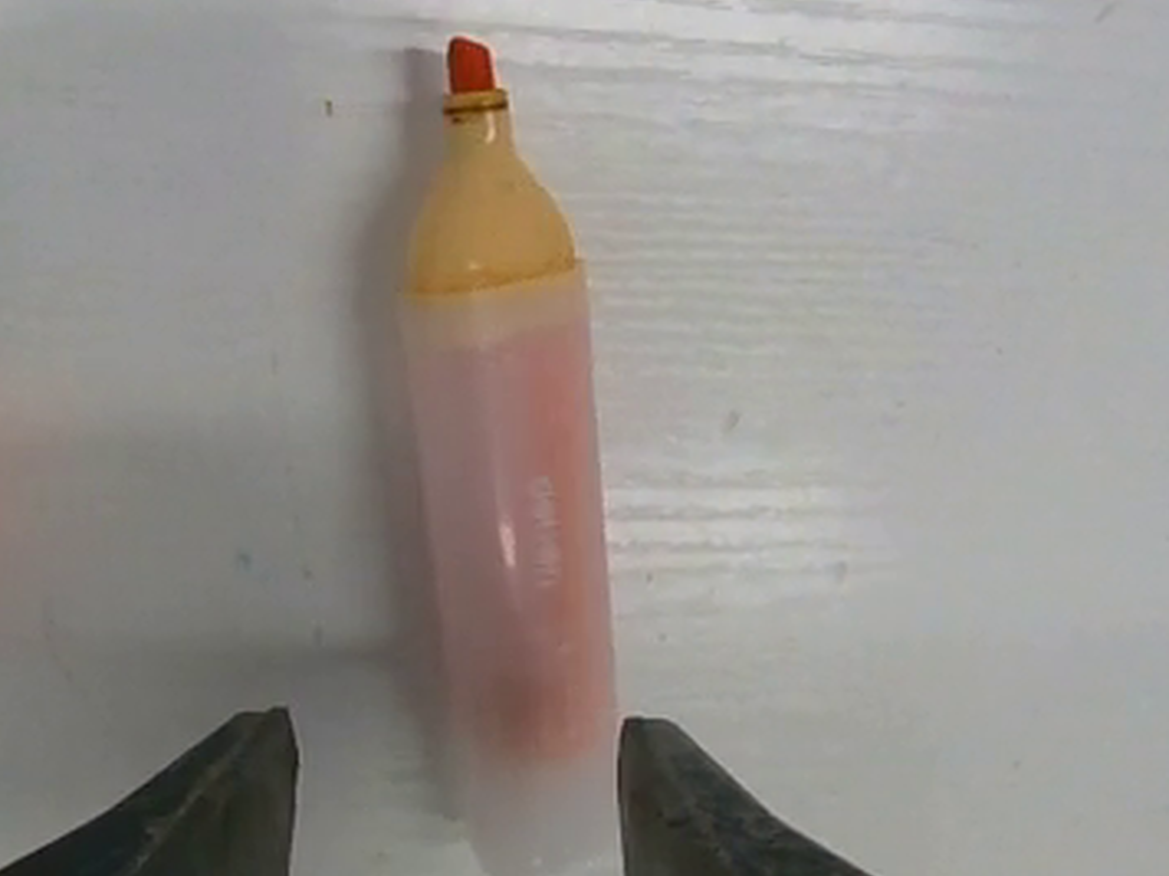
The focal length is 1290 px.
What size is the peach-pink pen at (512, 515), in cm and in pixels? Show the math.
Physical size ≈ 10.6 cm
Edge pixels: (473, 42), (542, 869)
Size in the image = √((542 - 473)² + (869 - 42)²) = 830 px
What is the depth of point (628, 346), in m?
0.164
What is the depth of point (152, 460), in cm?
15.0
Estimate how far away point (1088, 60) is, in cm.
17.0
